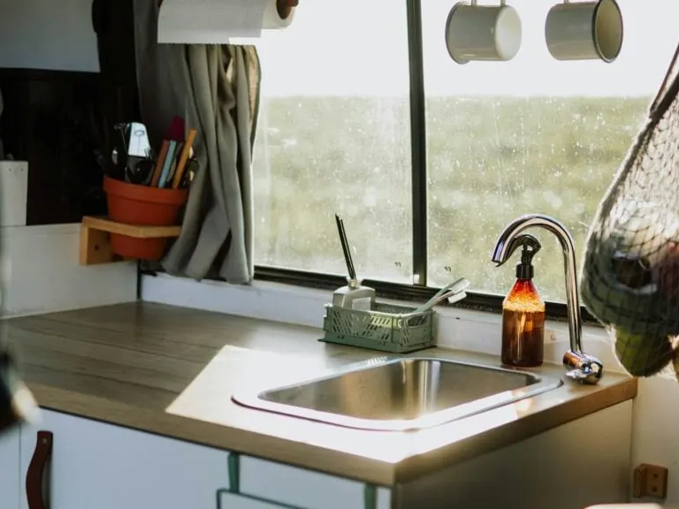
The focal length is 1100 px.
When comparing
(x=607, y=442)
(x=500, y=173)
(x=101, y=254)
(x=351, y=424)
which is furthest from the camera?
(x=101, y=254)

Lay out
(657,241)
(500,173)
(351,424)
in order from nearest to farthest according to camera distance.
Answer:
1. (657,241)
2. (351,424)
3. (500,173)

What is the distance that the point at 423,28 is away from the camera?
2.53 m

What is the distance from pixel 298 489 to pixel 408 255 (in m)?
1.05

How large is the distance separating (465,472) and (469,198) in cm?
93

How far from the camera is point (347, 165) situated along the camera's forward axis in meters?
2.72

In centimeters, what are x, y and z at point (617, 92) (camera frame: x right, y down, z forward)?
(56, -33, 222)

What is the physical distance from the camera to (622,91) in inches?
87.0

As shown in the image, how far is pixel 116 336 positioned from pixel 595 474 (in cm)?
112

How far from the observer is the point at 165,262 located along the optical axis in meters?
2.84

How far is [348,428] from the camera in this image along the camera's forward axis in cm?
173

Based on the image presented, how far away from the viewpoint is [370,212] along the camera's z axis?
2.69 m

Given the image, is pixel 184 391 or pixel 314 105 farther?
pixel 314 105

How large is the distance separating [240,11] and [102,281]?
0.87m

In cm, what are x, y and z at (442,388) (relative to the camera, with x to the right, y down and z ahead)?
(21, 27, 225)

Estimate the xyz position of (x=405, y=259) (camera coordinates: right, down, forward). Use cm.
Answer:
(16, 1, 264)

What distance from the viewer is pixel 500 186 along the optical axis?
2439mm

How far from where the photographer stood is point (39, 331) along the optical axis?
2553 mm

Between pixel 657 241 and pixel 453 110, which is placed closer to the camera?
pixel 657 241

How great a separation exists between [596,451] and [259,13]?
46.0 inches

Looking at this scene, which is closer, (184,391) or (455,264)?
(184,391)

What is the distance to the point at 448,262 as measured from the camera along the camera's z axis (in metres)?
2.55

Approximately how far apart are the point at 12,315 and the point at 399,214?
0.98m
